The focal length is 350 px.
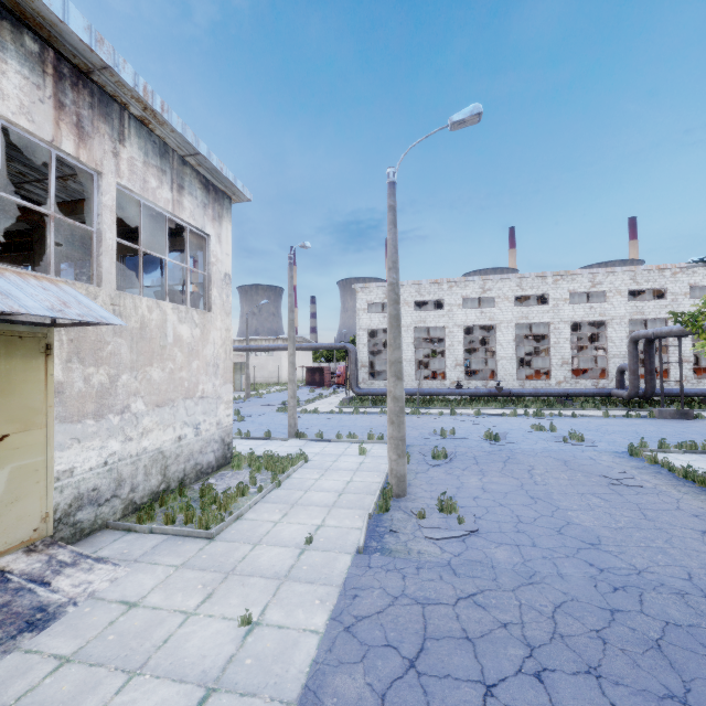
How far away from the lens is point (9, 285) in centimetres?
550

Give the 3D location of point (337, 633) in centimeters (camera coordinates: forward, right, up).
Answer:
(471, -21, -375)

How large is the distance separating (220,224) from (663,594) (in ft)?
47.5

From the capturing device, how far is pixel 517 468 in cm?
1177

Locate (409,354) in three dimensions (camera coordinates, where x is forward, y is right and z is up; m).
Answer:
(33.84, 5.45, -0.16)

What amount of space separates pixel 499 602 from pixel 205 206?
1290 centimetres

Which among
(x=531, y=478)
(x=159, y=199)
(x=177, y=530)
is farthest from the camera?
(x=531, y=478)

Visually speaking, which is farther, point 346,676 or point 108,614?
point 108,614

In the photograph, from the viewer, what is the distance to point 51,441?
680 centimetres

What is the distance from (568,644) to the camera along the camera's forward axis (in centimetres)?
446

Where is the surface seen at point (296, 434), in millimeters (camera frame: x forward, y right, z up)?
(16891, -2718, -3880)

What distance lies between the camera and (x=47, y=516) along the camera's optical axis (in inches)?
262

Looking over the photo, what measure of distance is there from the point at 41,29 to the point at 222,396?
9.70 meters

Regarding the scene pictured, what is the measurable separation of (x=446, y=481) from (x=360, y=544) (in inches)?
185

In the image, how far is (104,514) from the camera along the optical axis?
7875 mm

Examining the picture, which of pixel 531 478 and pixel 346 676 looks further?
pixel 531 478

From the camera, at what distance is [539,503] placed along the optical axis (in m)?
8.85

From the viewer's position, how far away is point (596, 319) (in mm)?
30562

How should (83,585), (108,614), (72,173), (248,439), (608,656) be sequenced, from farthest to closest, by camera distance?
(248,439) > (72,173) > (83,585) > (108,614) > (608,656)

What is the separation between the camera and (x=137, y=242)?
13805 mm

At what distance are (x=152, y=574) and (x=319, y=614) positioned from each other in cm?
318

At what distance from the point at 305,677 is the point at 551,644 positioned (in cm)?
309

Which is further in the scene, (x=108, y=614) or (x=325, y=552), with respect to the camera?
(x=325, y=552)
